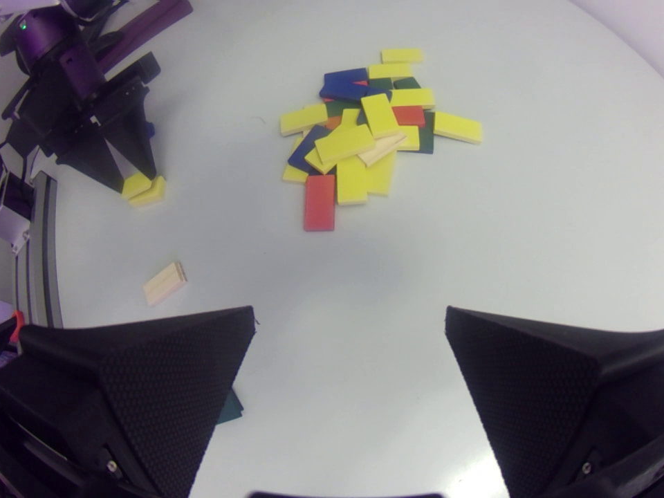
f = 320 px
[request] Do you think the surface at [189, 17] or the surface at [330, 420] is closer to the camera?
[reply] the surface at [330, 420]
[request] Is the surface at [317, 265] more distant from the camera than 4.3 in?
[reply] yes
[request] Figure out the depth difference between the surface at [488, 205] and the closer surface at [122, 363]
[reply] 6.5 in
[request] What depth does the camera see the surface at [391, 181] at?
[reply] 9.0 in
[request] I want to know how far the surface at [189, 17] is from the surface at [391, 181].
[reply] 20.3 in
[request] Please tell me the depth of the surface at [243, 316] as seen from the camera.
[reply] 4.2 in
